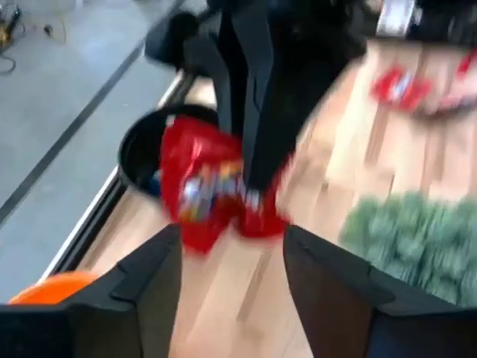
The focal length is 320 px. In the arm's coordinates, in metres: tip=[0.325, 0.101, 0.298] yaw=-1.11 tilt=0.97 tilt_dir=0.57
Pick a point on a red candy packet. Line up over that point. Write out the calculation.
Red candy packet: at (205, 195)
Spot straight below the gripper: (257, 354)
Offset right in the image ~ -0.013 m
Offset up in the image ~ 0.029 m
Image right, in the arm's axes = (cos(yaw), sin(yaw)) = (cos(-1.11), sin(-1.11)) = (0.445, -0.896)
Image up, in the arm's axes = (-sin(yaw), cos(yaw)) = (0.896, 0.445)
Move = offset right * image right + offset up * image up = -0.013 * (0.445, -0.896) + 0.029 * (0.896, 0.445) = (0.020, 0.025) m
Goal = tip + move = (0.325, 0.101) + (0.020, 0.025) = (0.345, 0.126) m
Length of the move = sqrt(0.020**2 + 0.025**2) = 0.032 m
Already lined up (within 0.02 m)? 0.032 >= 0.02, so no
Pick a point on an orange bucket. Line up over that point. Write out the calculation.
Orange bucket: at (48, 292)
Spot straight below the gripper: (257, 354)
Offset right in the image ~ -0.188 m
Offset up in the image ~ 0.040 m
Image right, in the arm's axes = (cos(yaw), sin(yaw)) = (cos(-1.11), sin(-1.11)) = (0.445, -0.896)
Image up, in the arm's axes = (-sin(yaw), cos(yaw)) = (0.896, 0.445)
Move = offset right * image right + offset up * image up = -0.188 * (0.445, -0.896) + 0.040 * (0.896, 0.445) = (-0.048, 0.186) m
Goal = tip + move = (0.325, 0.101) + (-0.048, 0.186) = (0.277, 0.287) m
Length of the move = sqrt((-0.048)**2 + 0.186**2) = 0.192 m
Already lined up (within 0.02 m)? 0.192 >= 0.02, so no
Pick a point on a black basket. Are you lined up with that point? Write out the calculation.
Black basket: at (138, 153)
Spot straight below the gripper: (257, 354)
Offset right in the image ~ -0.135 m
Offset up in the image ~ 0.232 m
Image right, in the arm's axes = (cos(yaw), sin(yaw)) = (cos(-1.11), sin(-1.11)) = (0.445, -0.896)
Image up, in the arm's axes = (-sin(yaw), cos(yaw)) = (0.896, 0.445)
Move = offset right * image right + offset up * image up = -0.135 * (0.445, -0.896) + 0.232 * (0.896, 0.445) = (0.148, 0.224) m
Goal = tip + move = (0.325, 0.101) + (0.148, 0.224) = (0.473, 0.325) m
Length of the move = sqrt(0.148**2 + 0.224**2) = 0.268 m
Lined up (within 0.02 m)? 0.268 >= 0.02, so no
